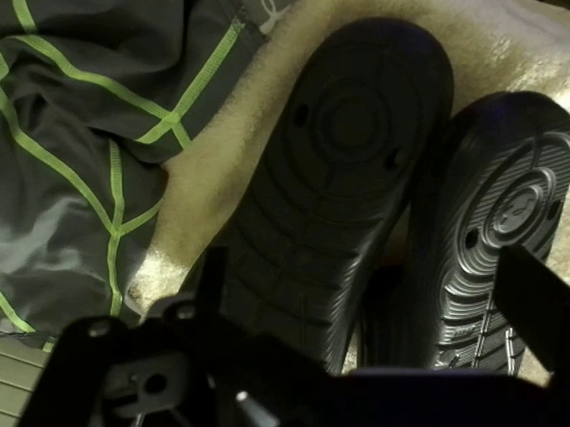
hey which is further back, the grey garment at x=63, y=201 or point x=544, y=241
Answer:
The grey garment at x=63, y=201
Need depth of the black sandal at x=337, y=174 from the camera. No need to be exact.
Answer:
25 cm
Along the viewing direction, how far away is point x=321, y=13? No need to be exact.
Answer:
26 cm
